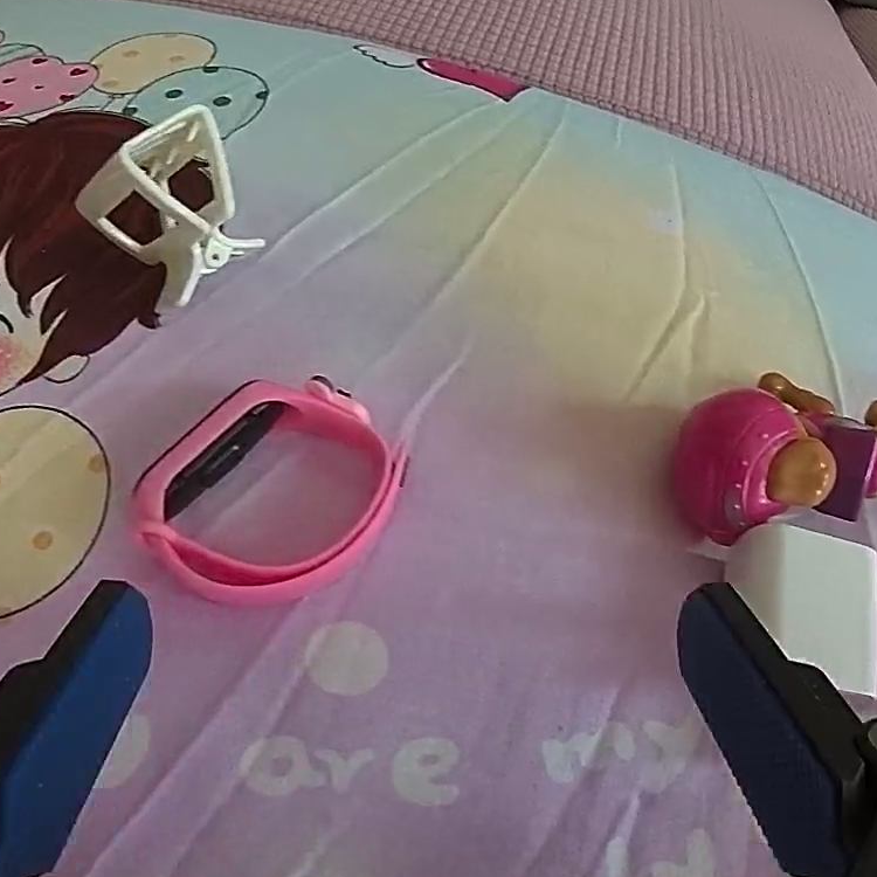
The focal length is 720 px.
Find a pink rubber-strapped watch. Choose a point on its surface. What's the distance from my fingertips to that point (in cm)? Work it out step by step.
Where the fingertips would meet: pixel (408, 582), depth ~ 13.1 cm
Pink rubber-strapped watch: pixel (253, 411), depth ~ 17.2 cm
Forward = object depth - fingertip depth = 17.2 - 13.1 = 4.1 cm
Right of the fingertips ~ -3.8 cm
Down from the fingertips ~ -3.1 cm
Straight-line distance = sqrt(forward**2 + right**2 + down**2) = sqrt(4.1**2 + (-3.8)**2 + (-3.1)**2) = 6.4 cm
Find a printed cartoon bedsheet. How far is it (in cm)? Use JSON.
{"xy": [422, 834], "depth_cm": 13.6}
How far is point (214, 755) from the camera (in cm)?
14.1
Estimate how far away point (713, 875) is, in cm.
13.1
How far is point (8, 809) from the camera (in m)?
0.061
